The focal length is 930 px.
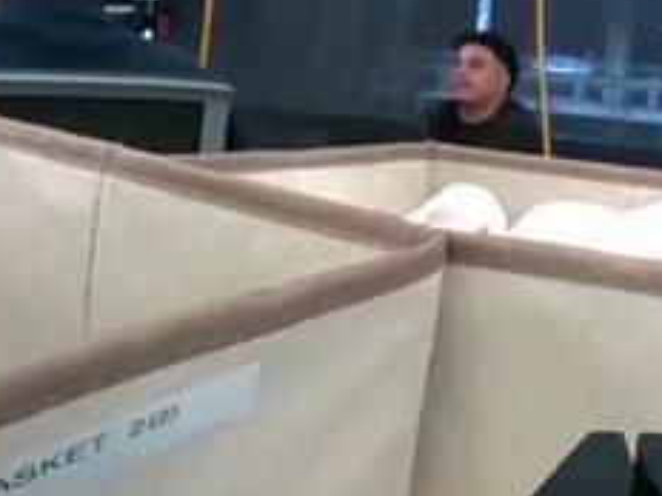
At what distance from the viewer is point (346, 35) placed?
9.267 feet

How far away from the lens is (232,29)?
9.824 ft

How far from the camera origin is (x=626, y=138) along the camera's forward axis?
8.135ft

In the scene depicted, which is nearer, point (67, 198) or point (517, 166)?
point (67, 198)

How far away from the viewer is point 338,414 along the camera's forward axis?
0.24 meters

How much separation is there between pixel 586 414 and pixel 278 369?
0.11 meters

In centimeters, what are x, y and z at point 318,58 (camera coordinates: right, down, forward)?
(-2.3, -56.4, 287.2)

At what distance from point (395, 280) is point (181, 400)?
3.15 inches

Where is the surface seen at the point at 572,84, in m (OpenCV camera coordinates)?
(0.672, -0.459, 2.536)

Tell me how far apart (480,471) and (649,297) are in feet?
0.26

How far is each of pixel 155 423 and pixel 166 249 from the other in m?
0.16

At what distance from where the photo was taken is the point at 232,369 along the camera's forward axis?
195mm

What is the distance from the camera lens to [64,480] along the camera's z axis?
6.45 inches

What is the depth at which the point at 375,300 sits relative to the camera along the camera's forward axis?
0.789 feet

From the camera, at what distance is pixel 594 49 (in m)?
2.50

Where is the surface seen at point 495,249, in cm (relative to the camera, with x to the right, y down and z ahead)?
(4.9, 0.0, 27.4)

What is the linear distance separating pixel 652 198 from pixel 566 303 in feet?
0.94

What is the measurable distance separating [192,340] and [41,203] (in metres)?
0.20

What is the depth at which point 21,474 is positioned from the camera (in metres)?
0.15
